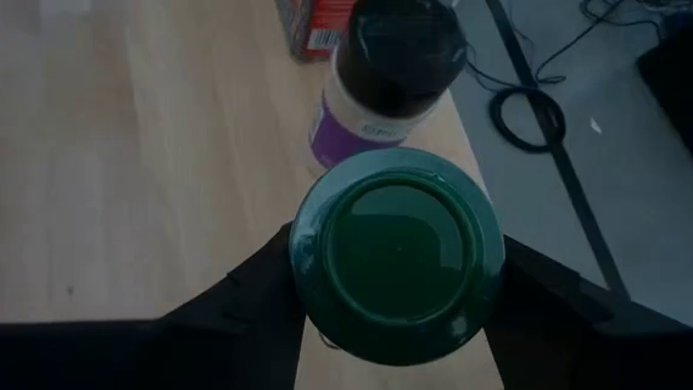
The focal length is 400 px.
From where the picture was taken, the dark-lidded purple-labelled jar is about 14.0 cm away.
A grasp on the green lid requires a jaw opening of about 4.3 cm.
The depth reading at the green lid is 7.9 cm.
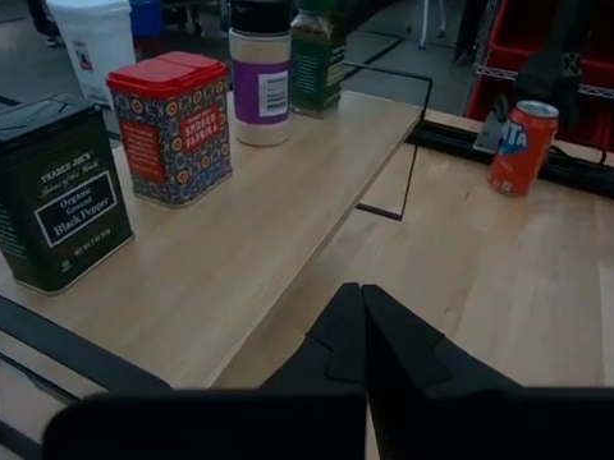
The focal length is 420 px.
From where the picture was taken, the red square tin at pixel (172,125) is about 24.1 cm away.
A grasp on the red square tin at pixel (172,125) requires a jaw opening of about 6.8 cm.
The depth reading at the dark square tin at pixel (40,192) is 18.2 cm.
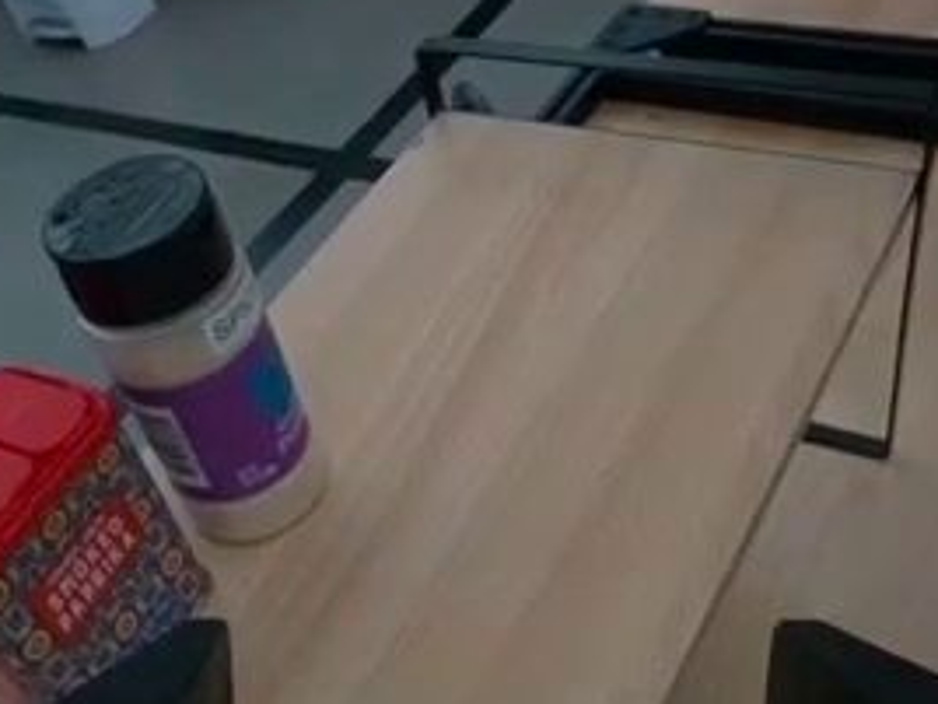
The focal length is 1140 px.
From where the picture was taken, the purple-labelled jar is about 29.5 cm away.
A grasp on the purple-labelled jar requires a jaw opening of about 4.6 cm.
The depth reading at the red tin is 27.4 cm.
